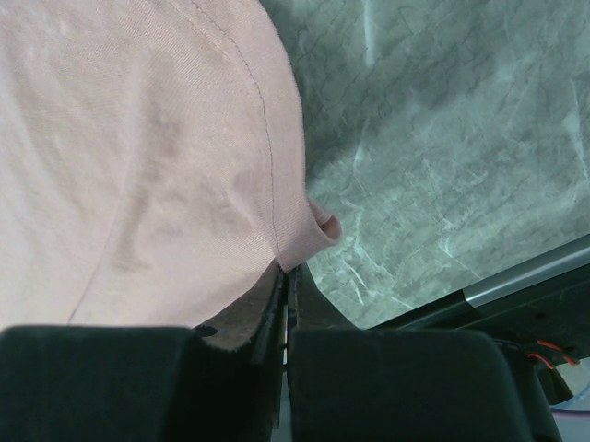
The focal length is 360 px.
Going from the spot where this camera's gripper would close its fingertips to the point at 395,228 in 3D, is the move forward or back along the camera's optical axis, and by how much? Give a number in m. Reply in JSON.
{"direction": "forward", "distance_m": 0.047}

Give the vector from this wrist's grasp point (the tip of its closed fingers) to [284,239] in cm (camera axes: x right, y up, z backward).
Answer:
(-0.2, 1.0, 0.8)

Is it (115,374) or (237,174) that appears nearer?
(115,374)

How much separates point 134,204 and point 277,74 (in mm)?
113

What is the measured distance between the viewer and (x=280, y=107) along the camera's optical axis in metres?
0.15

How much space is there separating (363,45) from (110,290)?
0.22 m

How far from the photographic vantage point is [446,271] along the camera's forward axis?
211 millimetres

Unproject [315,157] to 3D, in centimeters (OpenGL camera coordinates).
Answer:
(0.6, 3.0, -17.6)

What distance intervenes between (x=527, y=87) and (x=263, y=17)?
10.8 cm

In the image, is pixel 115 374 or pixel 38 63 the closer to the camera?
pixel 115 374

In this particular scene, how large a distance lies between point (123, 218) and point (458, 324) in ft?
0.71

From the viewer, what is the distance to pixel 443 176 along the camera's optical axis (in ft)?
0.57

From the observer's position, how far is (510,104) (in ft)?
0.49

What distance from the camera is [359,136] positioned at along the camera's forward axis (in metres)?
0.17

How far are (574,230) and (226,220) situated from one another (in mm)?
181

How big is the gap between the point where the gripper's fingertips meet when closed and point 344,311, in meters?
0.11

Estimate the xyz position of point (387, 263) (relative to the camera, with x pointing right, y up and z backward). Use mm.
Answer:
(50, -26, -213)

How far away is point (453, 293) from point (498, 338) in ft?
0.12

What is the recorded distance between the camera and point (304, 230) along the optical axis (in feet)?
0.46

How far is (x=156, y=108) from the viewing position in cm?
16.7

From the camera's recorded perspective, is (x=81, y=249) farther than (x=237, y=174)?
Yes

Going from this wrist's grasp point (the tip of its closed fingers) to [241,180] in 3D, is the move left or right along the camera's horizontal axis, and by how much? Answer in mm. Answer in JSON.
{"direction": "left", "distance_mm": 25}

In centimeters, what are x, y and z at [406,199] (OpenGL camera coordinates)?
(5.3, 1.0, -18.4)

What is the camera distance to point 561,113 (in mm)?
149

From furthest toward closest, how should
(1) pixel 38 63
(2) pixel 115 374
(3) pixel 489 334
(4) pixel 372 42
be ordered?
(3) pixel 489 334 → (1) pixel 38 63 → (4) pixel 372 42 → (2) pixel 115 374

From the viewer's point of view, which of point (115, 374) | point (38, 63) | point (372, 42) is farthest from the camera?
point (38, 63)

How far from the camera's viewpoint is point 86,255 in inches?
9.20
